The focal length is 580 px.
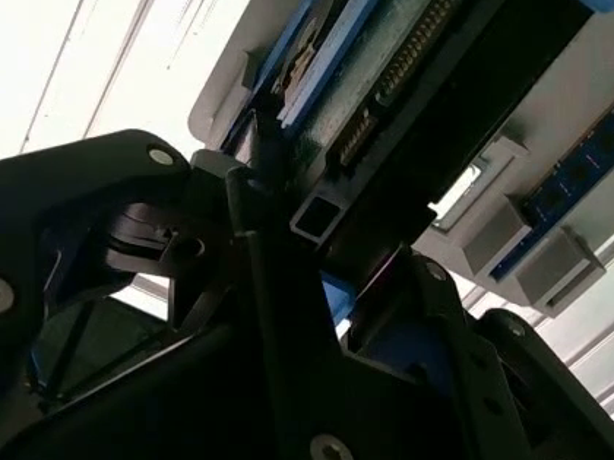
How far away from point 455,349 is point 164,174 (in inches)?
2.28

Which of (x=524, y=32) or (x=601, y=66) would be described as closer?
(x=524, y=32)

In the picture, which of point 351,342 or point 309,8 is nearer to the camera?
point 351,342

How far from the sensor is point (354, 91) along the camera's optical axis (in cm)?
11.8

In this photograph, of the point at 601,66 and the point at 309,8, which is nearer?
the point at 309,8

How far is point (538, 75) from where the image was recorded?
3.91 inches

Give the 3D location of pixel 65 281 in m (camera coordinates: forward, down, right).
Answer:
(0.093, 0.008, -0.040)

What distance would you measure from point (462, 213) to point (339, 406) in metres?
0.22

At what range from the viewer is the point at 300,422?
67mm

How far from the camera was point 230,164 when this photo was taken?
12.6cm

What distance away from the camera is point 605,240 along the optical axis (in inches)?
11.77

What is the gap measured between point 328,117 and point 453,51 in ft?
0.12

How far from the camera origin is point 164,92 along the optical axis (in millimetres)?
257

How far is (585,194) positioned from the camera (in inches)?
9.96

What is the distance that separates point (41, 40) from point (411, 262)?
0.666ft

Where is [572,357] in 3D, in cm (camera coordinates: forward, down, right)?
(35.4, 7.5, 15.6)

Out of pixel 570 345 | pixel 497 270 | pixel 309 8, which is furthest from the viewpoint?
pixel 570 345

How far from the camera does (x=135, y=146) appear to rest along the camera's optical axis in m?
0.10

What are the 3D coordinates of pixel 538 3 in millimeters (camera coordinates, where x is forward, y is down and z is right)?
(93, -36, 37)

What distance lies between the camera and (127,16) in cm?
23.8

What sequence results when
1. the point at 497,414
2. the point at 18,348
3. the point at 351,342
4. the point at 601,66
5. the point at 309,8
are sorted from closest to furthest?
the point at 18,348
the point at 497,414
the point at 351,342
the point at 309,8
the point at 601,66

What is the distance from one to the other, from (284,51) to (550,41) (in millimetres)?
115
